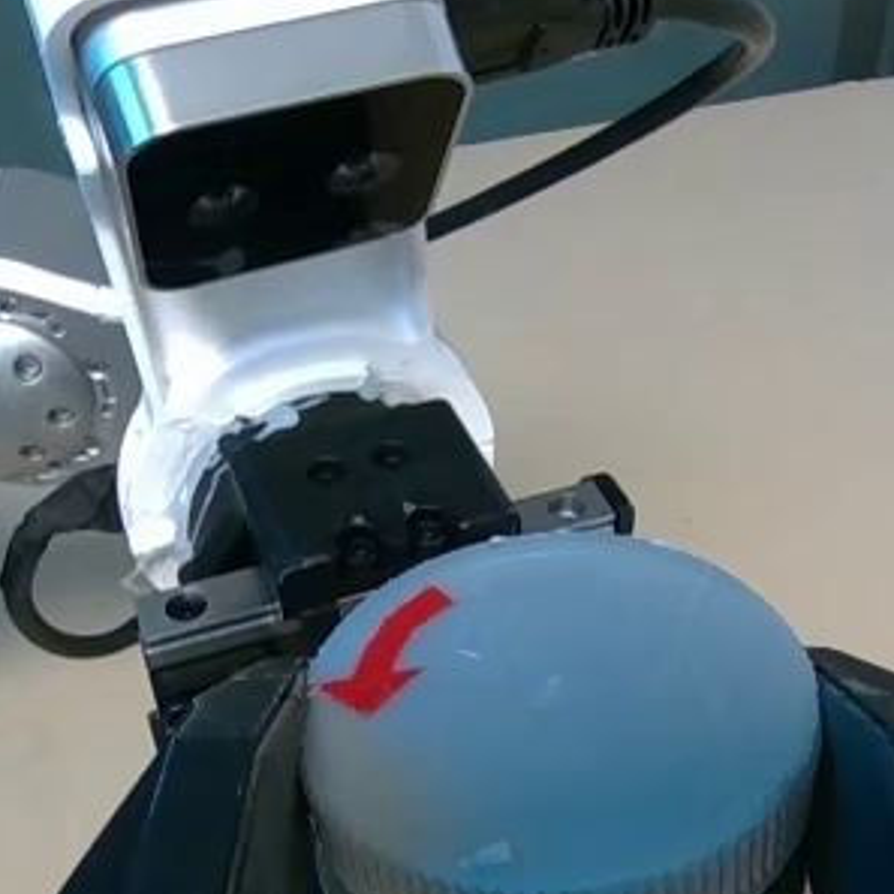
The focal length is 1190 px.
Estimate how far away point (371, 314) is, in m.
0.197
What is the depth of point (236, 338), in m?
0.189
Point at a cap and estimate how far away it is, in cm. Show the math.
Location: (558, 763)
Edge pixels: (305, 749), (817, 749)
Size in the image = 817 − 305 = 512 px
True size ≈ 4.5 cm
Depth = focal length × true size / size in the image = 1190 × 4.5 / 512 = 10.5 cm
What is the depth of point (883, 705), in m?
0.103
